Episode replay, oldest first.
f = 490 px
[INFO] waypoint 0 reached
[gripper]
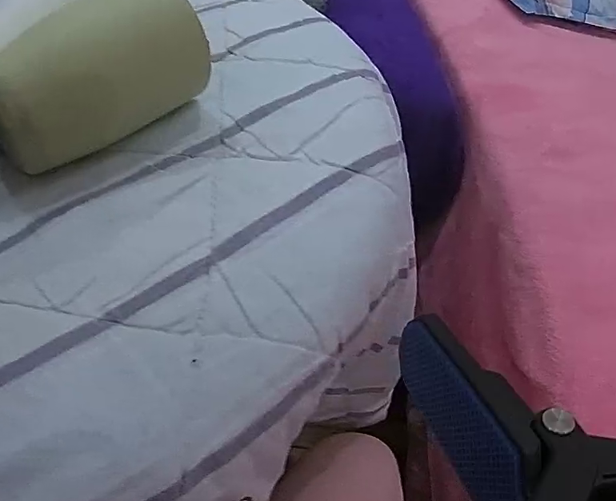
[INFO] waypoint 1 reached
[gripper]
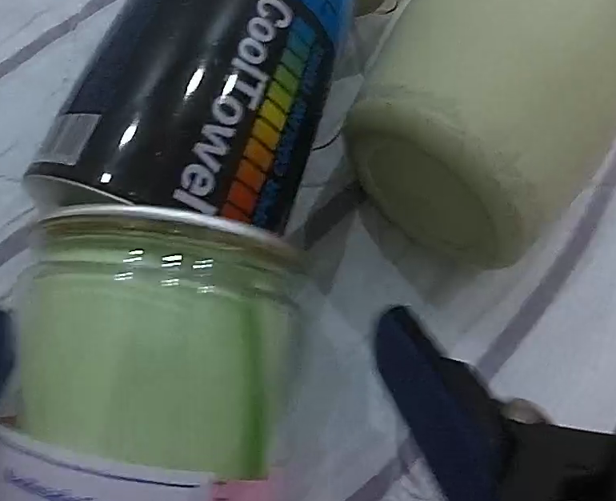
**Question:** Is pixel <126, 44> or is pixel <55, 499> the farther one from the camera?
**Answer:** Pixel <126, 44>.

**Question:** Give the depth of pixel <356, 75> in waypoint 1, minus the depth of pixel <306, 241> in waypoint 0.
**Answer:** -4.7cm.

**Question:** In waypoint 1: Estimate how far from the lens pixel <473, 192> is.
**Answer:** 10.2cm.

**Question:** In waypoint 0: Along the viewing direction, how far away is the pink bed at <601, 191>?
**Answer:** 51.5cm.

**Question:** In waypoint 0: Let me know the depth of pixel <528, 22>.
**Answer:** 76.6cm.

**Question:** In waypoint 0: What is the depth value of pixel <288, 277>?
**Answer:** 19.8cm.

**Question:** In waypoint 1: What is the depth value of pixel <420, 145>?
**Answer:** 10.2cm.

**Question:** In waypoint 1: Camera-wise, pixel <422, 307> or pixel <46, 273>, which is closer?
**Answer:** Pixel <46, 273>.

